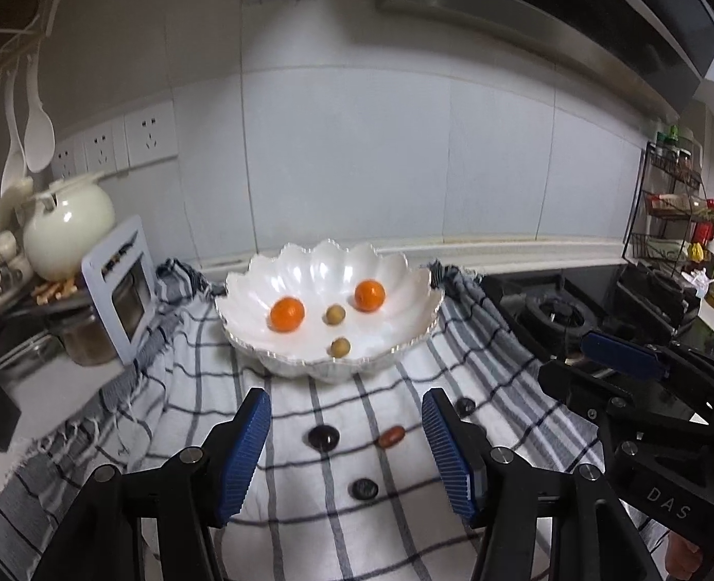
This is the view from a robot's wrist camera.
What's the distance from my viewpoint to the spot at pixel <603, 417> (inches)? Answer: ~3.8 inches.
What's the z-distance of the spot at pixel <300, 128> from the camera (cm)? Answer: ~43.0 centimeters.
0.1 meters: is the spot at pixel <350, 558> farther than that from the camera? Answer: Yep.
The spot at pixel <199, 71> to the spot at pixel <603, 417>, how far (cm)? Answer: ~55.9 centimeters.
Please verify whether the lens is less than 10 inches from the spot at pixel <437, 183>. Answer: Nope.
